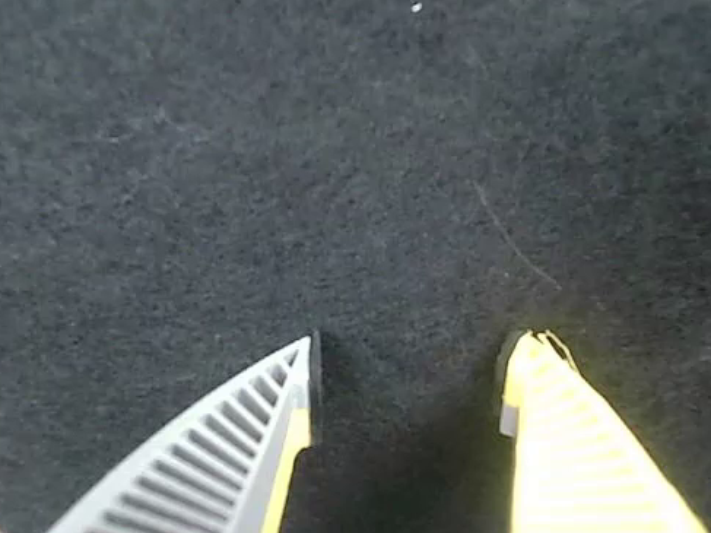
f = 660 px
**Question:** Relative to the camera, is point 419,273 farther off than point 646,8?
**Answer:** yes

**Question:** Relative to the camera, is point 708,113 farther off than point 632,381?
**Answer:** no

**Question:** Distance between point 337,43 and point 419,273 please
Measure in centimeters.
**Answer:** approx 5 cm

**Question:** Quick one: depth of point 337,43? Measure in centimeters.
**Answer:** The depth is 13 cm.

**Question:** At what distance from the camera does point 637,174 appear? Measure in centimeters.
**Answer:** About 13 cm.

